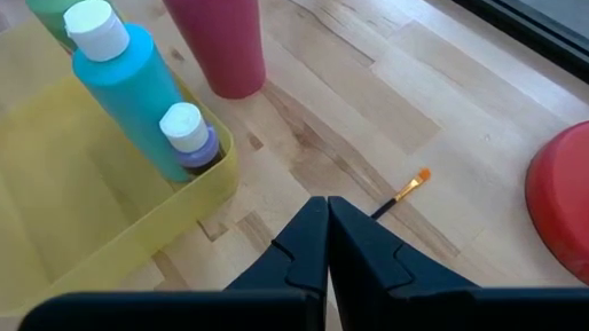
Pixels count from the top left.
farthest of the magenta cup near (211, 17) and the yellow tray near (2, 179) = the yellow tray
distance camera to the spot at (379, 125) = 34.1cm
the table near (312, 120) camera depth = 34.9cm
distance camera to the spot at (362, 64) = 37.5cm
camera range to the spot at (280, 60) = 38.6cm
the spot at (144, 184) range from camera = 33.2cm
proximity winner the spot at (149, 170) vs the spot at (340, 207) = the spot at (340, 207)
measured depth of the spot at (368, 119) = 34.5cm
